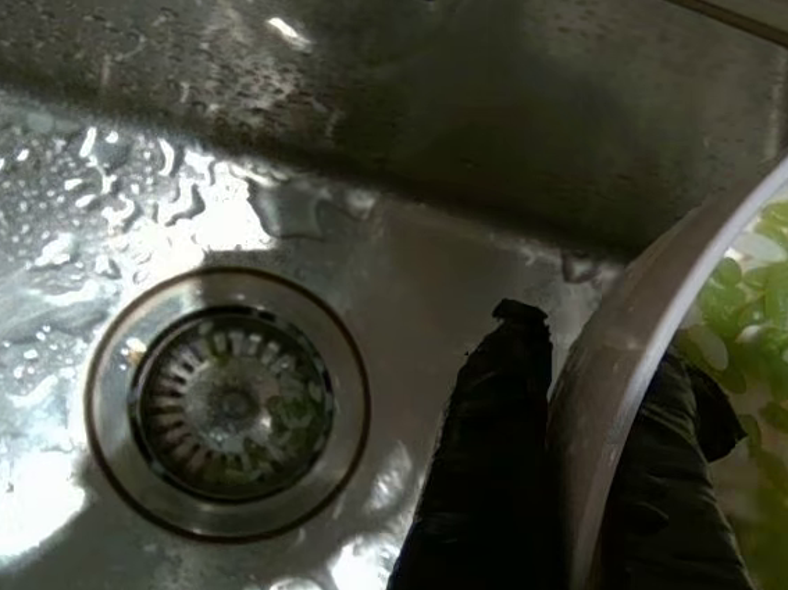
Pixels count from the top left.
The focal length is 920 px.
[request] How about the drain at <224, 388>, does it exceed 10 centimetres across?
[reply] Yep.
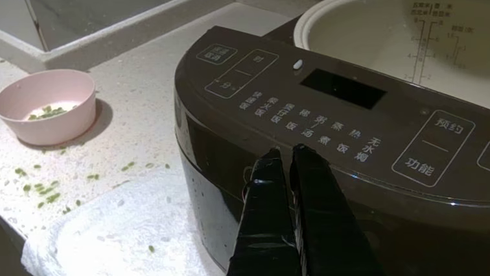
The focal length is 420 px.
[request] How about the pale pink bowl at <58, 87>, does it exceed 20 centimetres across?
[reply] Nope.
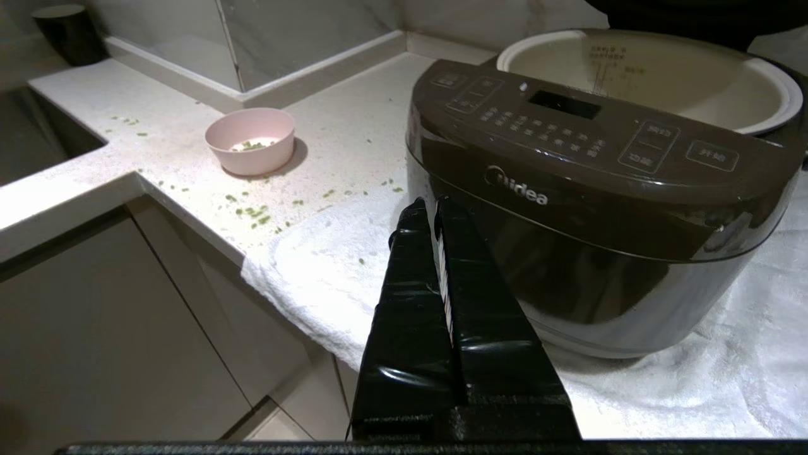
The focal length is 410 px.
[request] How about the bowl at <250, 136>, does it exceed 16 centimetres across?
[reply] Nope.
